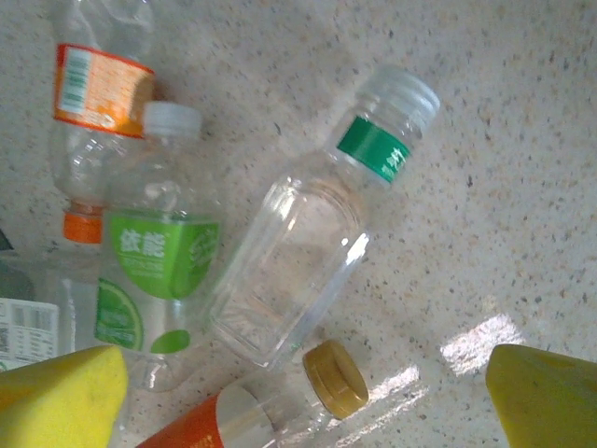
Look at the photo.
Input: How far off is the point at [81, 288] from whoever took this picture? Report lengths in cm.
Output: 21.4 cm
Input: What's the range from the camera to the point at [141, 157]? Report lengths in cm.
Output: 20.8 cm
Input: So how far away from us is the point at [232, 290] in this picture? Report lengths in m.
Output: 0.202 m
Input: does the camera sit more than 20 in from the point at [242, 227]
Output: nope
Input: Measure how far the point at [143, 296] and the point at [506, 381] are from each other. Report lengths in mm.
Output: 172 mm
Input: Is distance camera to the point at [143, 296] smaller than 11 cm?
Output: nope
